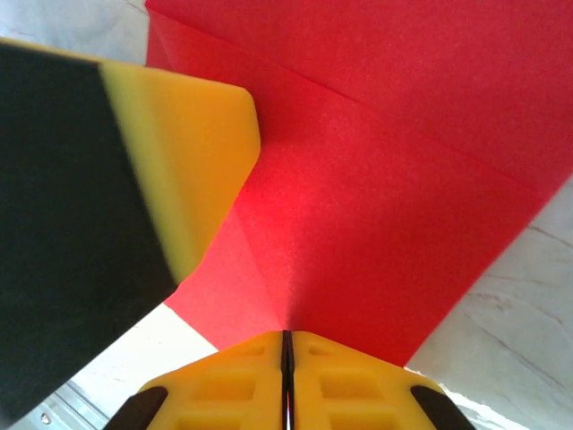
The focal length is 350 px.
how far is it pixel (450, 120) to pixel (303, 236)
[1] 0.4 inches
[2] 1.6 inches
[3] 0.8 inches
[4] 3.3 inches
[2]
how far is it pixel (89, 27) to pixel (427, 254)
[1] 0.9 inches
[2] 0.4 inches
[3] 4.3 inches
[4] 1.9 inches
[3]
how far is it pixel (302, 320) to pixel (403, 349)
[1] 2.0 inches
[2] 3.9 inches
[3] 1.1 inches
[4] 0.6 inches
[3]
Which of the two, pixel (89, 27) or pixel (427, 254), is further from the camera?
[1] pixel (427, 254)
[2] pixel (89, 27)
[2]
